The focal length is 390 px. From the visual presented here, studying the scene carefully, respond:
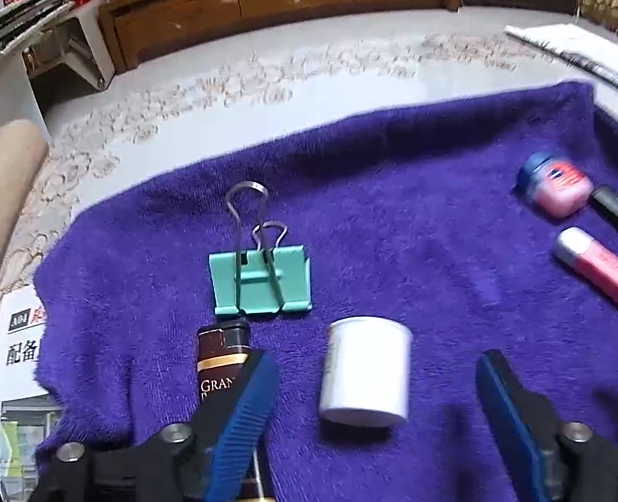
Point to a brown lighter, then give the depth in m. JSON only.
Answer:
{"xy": [217, 373], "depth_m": 0.138}

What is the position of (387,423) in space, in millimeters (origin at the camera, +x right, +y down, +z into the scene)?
(24, 57, 116)

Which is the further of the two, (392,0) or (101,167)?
(392,0)

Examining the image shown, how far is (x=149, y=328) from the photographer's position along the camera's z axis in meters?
0.17

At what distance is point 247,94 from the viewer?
314mm

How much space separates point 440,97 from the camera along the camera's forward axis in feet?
0.92

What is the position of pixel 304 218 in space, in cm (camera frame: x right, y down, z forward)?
(-0.2, -1.6, 19.7)

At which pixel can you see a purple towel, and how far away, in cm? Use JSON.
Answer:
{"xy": [413, 211], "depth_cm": 19.1}

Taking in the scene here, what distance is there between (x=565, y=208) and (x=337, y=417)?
0.15m

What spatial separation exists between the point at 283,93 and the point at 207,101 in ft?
0.23

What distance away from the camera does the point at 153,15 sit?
1475 millimetres

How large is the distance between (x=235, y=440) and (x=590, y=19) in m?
3.03

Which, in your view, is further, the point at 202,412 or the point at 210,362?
the point at 210,362

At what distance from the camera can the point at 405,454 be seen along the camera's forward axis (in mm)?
119

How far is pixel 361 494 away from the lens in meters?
0.11

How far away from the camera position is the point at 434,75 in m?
0.31

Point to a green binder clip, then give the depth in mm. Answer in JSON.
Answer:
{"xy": [261, 277], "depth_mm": 160}

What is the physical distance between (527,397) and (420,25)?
192.2cm

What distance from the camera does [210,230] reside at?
0.19 metres

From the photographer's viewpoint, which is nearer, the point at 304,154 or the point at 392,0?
the point at 304,154

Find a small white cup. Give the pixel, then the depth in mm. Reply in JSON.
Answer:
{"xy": [366, 374], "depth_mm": 114}
